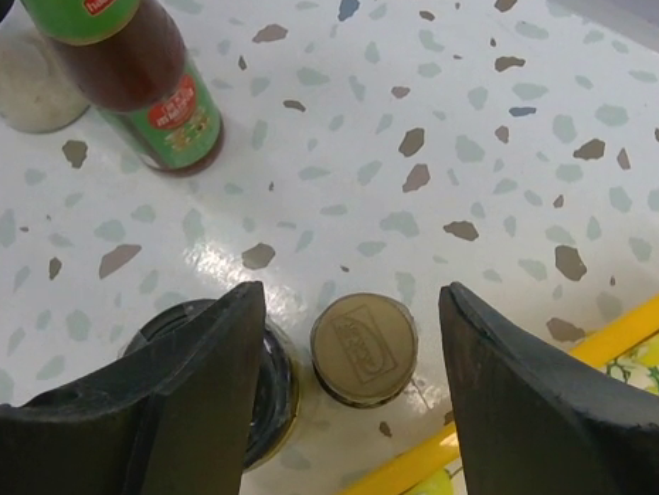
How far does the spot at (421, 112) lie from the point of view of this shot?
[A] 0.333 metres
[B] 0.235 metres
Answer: [A] 0.333 metres
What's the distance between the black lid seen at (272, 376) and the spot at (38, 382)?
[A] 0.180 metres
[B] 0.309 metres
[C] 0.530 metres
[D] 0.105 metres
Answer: [A] 0.180 metres
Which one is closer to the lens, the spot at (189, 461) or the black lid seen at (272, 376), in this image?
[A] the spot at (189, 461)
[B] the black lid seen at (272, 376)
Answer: [A] the spot at (189, 461)
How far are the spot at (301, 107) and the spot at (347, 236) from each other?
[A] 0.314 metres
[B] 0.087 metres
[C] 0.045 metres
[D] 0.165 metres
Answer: [B] 0.087 metres
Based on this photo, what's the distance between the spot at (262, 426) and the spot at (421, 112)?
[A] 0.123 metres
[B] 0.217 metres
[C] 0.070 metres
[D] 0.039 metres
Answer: [B] 0.217 metres
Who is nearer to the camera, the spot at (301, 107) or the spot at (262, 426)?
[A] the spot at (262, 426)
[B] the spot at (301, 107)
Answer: [A] the spot at (262, 426)
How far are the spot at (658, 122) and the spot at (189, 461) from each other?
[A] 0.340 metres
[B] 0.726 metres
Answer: [A] 0.340 metres
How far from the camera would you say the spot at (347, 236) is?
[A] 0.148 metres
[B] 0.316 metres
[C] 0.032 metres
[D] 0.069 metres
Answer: [B] 0.316 metres
